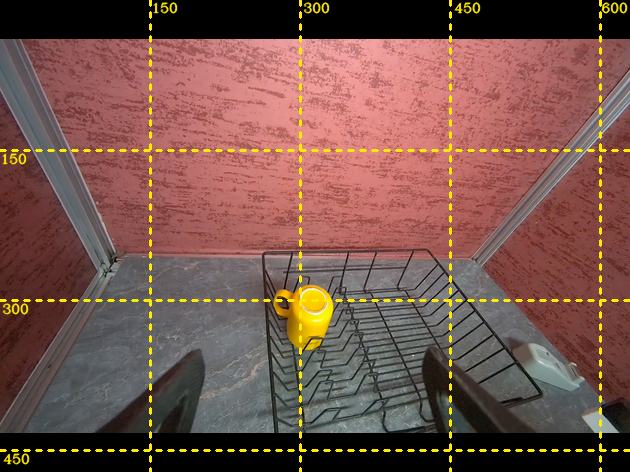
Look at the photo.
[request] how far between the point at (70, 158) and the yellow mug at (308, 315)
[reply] 52 cm
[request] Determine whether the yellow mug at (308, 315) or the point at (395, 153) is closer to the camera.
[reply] the yellow mug at (308, 315)
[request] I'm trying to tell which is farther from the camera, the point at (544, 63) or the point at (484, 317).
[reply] the point at (484, 317)
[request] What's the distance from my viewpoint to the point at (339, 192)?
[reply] 56 cm
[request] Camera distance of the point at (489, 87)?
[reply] 47 cm
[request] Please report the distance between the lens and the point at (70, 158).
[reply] 41 cm
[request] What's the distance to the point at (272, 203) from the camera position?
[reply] 55 cm
